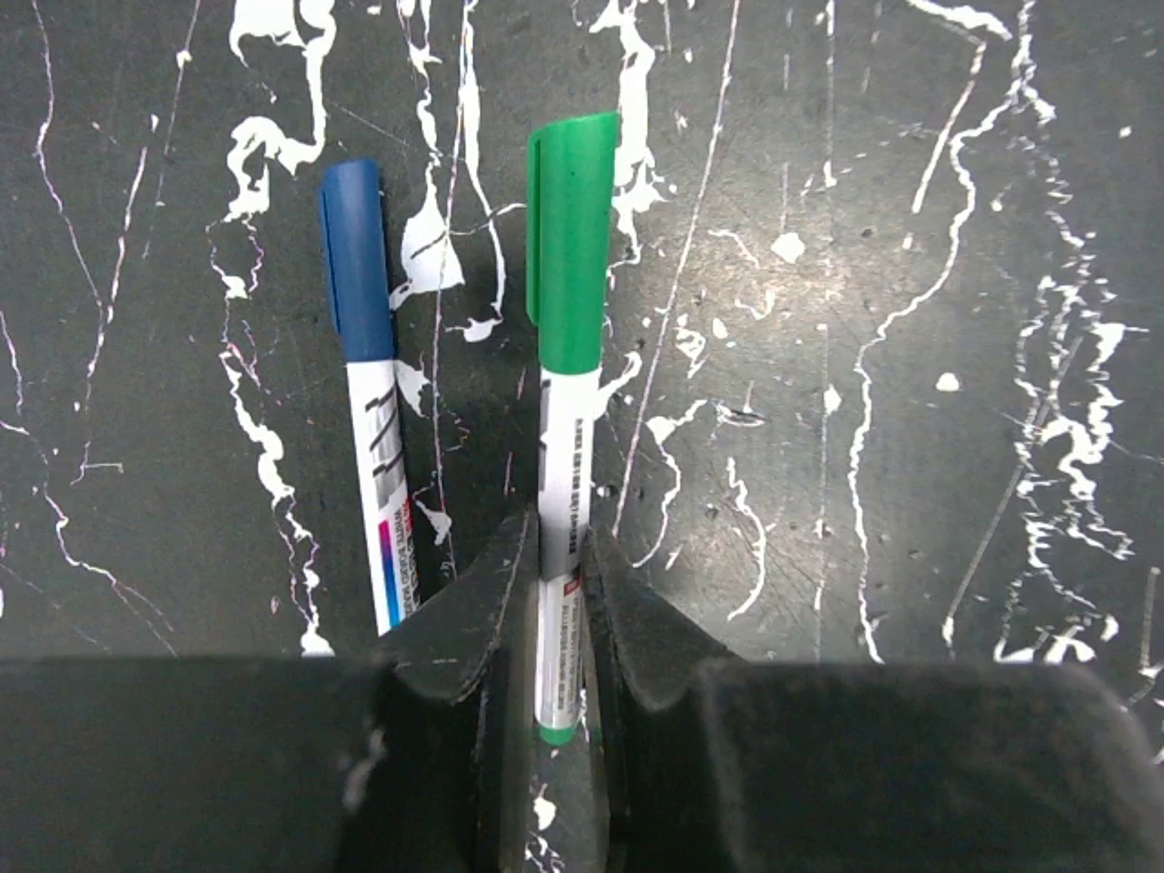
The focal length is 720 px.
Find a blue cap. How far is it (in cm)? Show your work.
Pixel: (350, 191)
Edges: (345, 162), (366, 361)
Apparent size = sqrt((366 - 345)^2 + (361 - 162)^2) = 200 px
Actual size ≈ 4.1 cm
Depth = focal length * actual size / apparent size = 720 * 4.1 / 200 = 14.8 cm
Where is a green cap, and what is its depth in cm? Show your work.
Pixel: (571, 153)
Edges: (555, 371), (574, 119)
Apparent size = sqrt((574 - 555)^2 + (371 - 119)^2) = 253 px
Actual size ≈ 3.7 cm
Depth = focal length * actual size / apparent size = 720 * 3.7 / 253 = 10.5 cm
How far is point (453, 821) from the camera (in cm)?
6.1
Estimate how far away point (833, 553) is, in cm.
17.1
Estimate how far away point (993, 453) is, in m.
0.165
